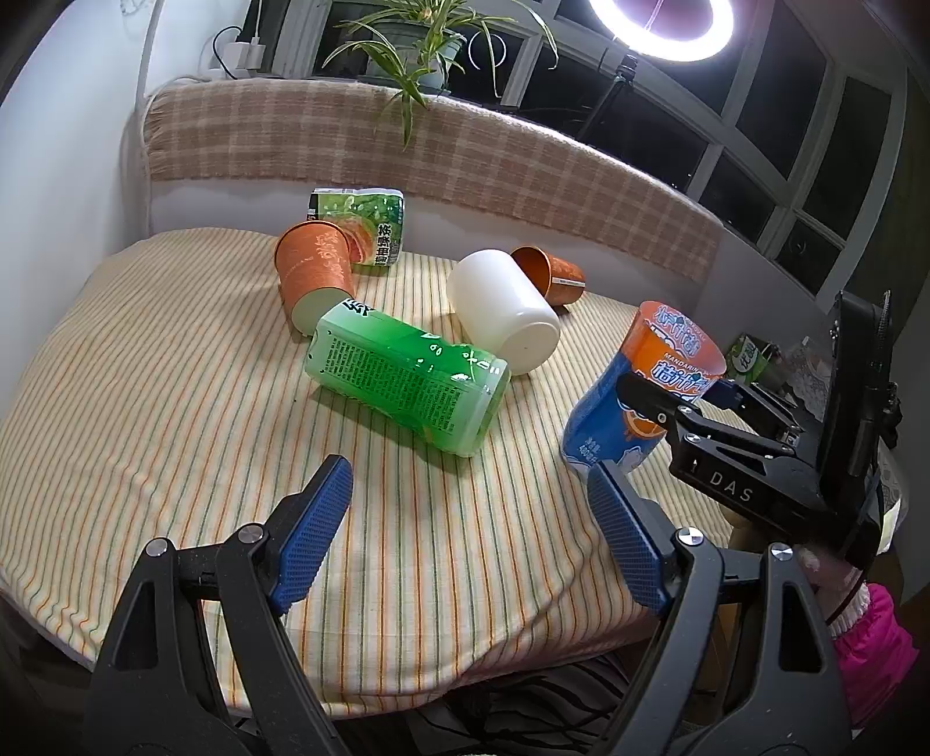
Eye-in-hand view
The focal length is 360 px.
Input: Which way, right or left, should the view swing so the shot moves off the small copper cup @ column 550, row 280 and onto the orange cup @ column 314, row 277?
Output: left
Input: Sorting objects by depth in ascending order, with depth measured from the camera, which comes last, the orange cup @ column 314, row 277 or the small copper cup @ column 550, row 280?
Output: the small copper cup
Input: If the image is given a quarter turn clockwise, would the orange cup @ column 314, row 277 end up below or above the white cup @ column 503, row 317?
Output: above
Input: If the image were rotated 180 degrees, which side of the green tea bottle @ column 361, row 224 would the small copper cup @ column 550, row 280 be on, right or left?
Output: left
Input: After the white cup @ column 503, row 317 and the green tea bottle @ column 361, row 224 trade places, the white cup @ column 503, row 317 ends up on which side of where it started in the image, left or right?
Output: left
